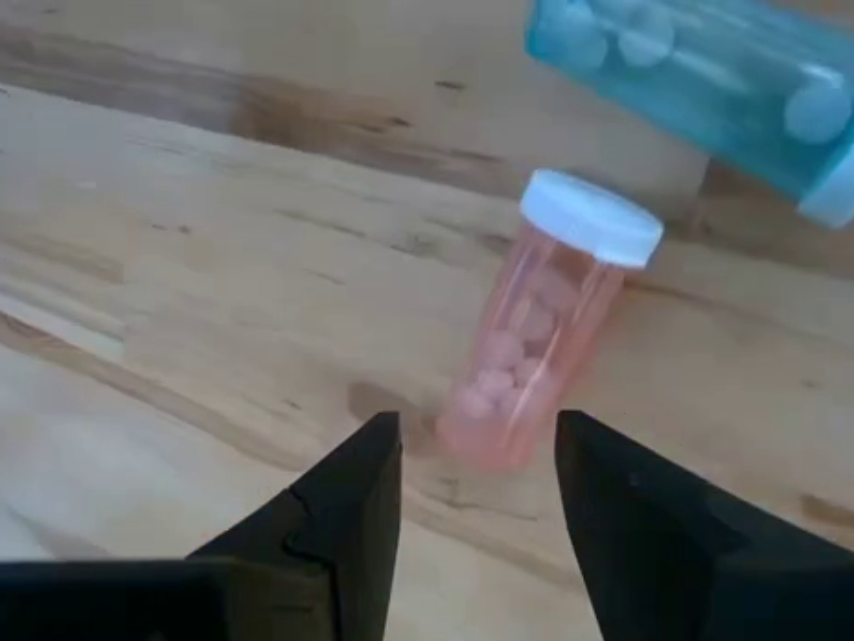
- Determine the displacement, expressed in the gripper frame, that brings the fingertips to the pink bottle at (x=589, y=238). Use cm.
- right 2 centimeters; up 3 centimeters; forward 1 centimeter
- Determine the displacement, expressed in the gripper frame, that brings the fingertips to the pale teal bottle at (x=807, y=102). Use cm.
- right 5 centimeters; up 6 centimeters; forward 0 centimeters
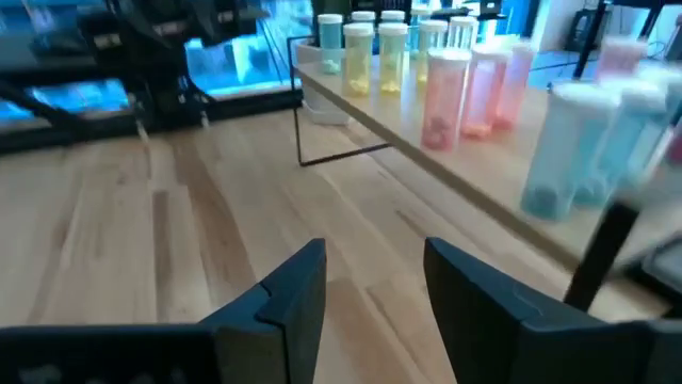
- Determine the displacement, expressed in the gripper frame, that brings the fingertips to the pink bottle at (x=486, y=68). Use cm.
- right 8 centimeters; up 5 centimeters; forward 14 centimeters
- Determine the displacement, expressed in the gripper frame, that brings the fingertips to the pink-red bottle at (x=449, y=60). Use cm.
- right 5 centimeters; up 6 centimeters; forward 12 centimeters
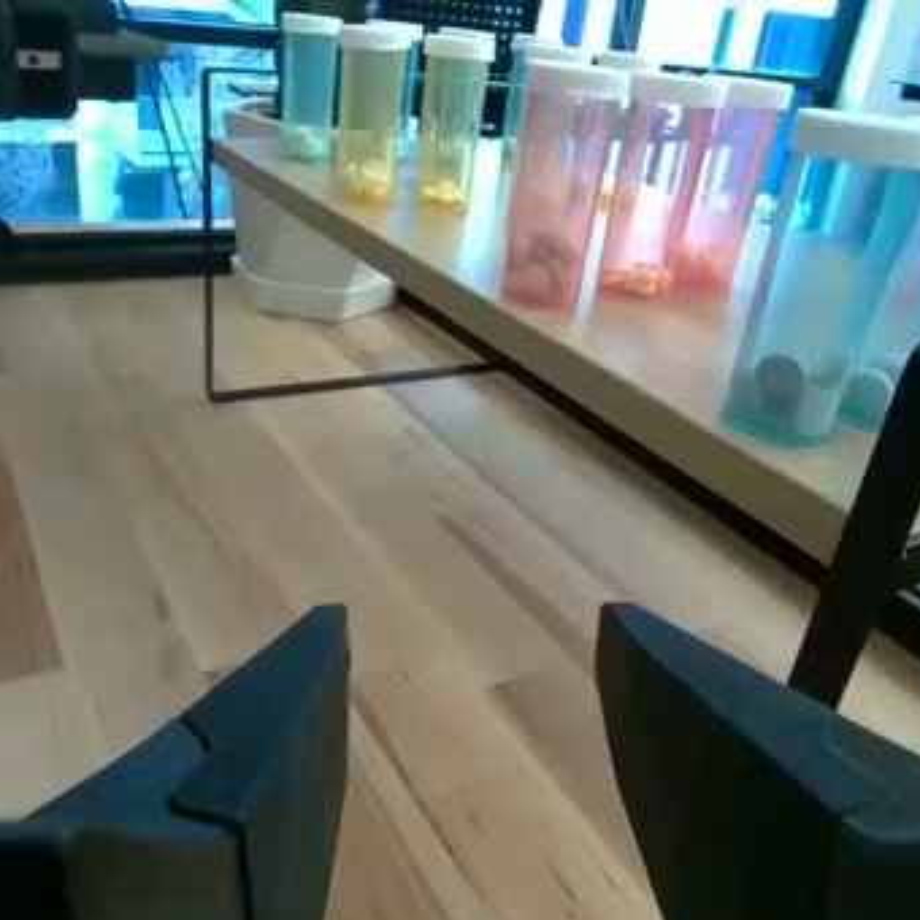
- Determine the displacement, expressed in the gripper frame, that brings the fingertips to the pink bottle at (x=577, y=93). Use cm.
- right 3 centimeters; up 7 centimeters; forward 14 centimeters
- Determine the displacement, expressed in the gripper frame, that brings the fingertips to the pink-red bottle at (x=756, y=104). Use cm.
- right 9 centimeters; up 7 centimeters; forward 18 centimeters
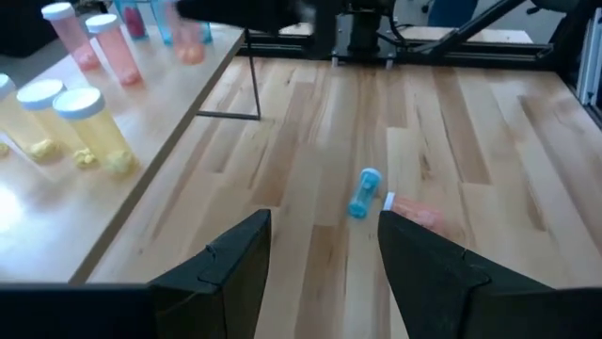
- Determine the displacement, expressed in the gripper frame, that brings the fingertips to the smooth white cap at (x=101, y=23). Use cm.
- left 19 centimeters; up 9 centimeters; forward 20 centimeters
